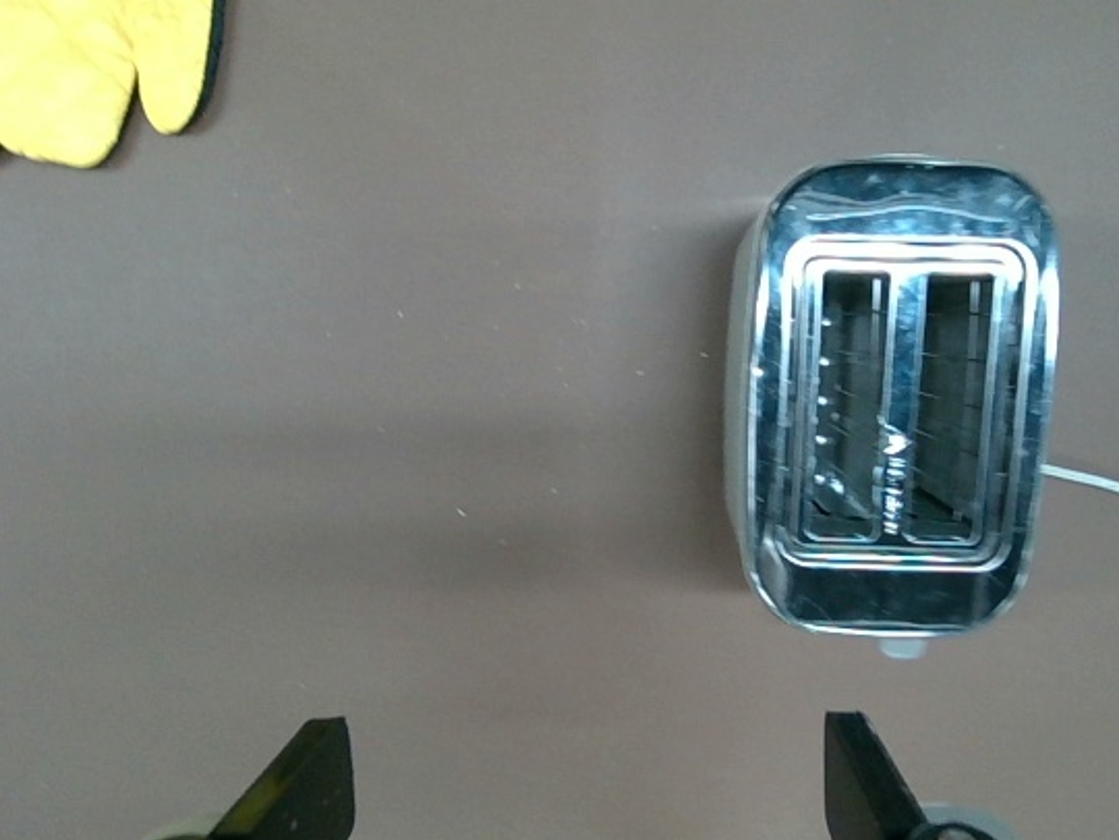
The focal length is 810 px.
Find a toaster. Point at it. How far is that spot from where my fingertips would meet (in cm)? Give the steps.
Where the fingertips would meet: pixel (588, 729), depth ≈ 16.4 cm
Toaster: pixel (900, 422), depth ≈ 40.8 cm
Forward = object depth - fingertip depth = 40.8 - 16.4 = 24.4 cm
Right of the fingertips ≈ 14.3 cm
Down from the fingertips ≈ -6.7 cm
Distance = √(forward² + right² + down²) = √(24.4² + 14.3² + (-6.7)²) = 29.1 cm
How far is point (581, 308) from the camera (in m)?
0.587
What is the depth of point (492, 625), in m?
0.624
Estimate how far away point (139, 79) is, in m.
0.575
